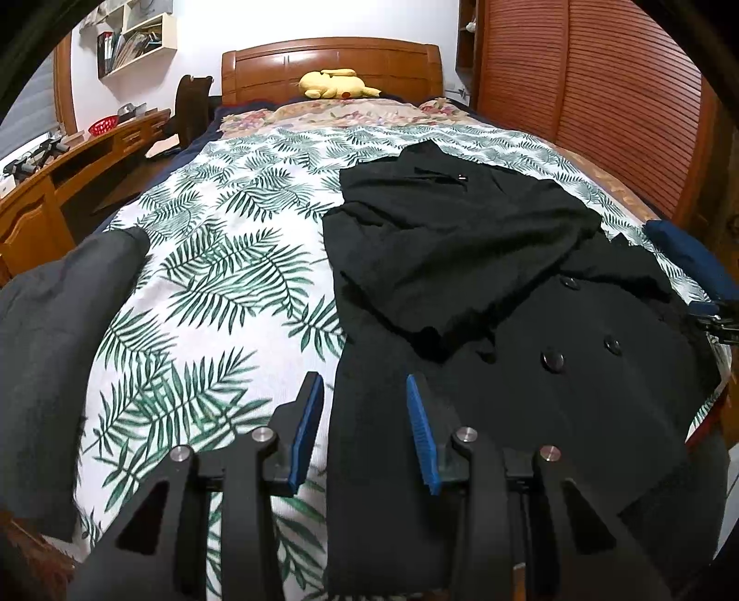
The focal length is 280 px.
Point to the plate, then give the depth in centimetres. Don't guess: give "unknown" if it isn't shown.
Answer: unknown
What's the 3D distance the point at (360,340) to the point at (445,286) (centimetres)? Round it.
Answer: That's roughly 8 cm.
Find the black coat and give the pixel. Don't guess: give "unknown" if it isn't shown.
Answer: (508,296)
